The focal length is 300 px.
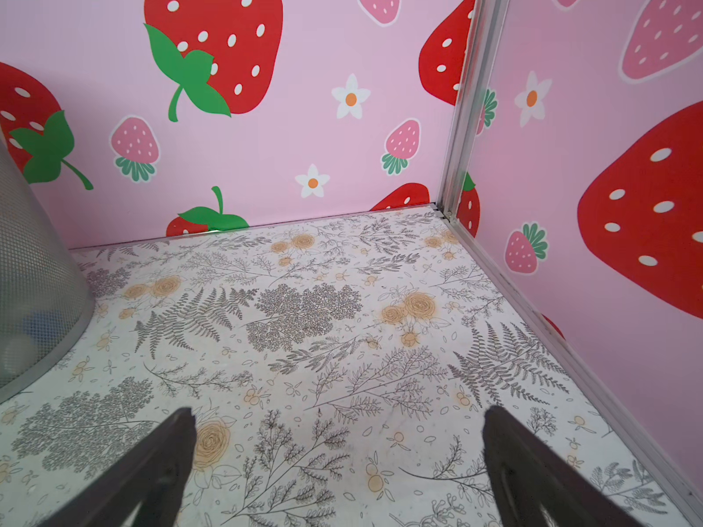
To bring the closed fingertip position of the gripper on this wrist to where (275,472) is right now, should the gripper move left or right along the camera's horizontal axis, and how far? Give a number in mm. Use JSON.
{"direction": "left", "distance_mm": 62}

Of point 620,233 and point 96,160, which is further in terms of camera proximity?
point 96,160

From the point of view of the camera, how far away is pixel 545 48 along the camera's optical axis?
0.37 m

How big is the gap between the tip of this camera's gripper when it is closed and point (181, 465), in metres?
0.05

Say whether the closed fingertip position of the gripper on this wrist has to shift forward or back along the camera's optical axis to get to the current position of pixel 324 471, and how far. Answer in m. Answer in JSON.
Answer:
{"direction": "forward", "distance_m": 0.168}

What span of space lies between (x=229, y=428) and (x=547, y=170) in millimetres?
468

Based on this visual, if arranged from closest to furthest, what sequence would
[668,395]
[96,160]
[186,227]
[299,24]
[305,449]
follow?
1. [305,449]
2. [668,395]
3. [299,24]
4. [96,160]
5. [186,227]

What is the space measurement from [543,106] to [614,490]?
1.267 feet

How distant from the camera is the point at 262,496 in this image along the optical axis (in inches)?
9.79

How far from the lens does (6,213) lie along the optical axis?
26.9 centimetres

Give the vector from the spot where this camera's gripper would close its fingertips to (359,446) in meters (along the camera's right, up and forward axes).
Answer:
(0.012, -0.110, 0.182)

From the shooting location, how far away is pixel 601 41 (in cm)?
30.5

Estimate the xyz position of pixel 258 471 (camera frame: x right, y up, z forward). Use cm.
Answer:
(-8.3, -17.2, 26.2)

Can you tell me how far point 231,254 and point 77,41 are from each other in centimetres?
32.1

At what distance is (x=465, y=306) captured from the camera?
402 mm

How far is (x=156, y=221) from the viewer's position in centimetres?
52.1

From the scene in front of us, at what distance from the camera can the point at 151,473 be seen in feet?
0.24

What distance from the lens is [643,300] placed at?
310 millimetres

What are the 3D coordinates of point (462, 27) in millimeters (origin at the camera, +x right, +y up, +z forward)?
(169, 341, 454)

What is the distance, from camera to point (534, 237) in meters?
0.43

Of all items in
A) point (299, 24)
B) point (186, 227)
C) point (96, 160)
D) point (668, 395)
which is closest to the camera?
point (668, 395)

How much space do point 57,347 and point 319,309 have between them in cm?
30.6

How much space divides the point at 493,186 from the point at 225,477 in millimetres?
516

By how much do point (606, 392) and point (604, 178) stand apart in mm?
213

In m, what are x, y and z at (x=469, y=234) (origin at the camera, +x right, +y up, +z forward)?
(0.227, 0.054, 0.584)

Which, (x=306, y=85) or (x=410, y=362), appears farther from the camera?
(x=306, y=85)
